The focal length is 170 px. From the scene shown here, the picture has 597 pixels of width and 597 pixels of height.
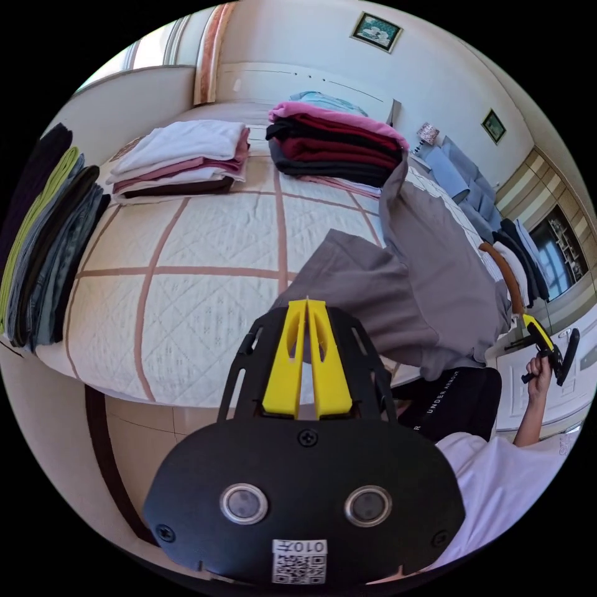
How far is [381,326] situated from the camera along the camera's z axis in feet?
0.828

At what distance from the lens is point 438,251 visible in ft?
1.301

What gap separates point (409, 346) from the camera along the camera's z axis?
0.254m

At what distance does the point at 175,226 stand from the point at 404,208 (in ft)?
2.044

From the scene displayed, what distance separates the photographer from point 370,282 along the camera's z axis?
0.259 m

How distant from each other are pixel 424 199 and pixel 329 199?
1.857 feet

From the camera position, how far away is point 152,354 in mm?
177

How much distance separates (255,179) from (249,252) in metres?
0.240

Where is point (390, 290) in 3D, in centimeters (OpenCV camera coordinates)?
(14.9, -2.4, 26.8)

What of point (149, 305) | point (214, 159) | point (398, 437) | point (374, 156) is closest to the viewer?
point (398, 437)

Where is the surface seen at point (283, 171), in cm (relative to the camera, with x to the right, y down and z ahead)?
(-4.1, -31.3, 34.1)

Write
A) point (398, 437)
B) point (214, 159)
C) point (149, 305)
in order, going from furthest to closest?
1. point (214, 159)
2. point (149, 305)
3. point (398, 437)

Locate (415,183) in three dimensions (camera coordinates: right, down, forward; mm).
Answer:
(609, -644, 670)

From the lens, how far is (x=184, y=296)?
206mm

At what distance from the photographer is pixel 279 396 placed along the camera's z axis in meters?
0.065

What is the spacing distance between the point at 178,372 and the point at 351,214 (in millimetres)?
434

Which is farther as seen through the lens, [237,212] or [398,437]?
[237,212]

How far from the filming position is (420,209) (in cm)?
50.2

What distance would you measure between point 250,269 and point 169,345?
0.153 metres

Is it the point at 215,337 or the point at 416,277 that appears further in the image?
the point at 416,277

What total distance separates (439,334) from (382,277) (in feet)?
0.605

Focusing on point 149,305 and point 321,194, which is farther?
point 321,194

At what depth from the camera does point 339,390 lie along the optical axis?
0.067m
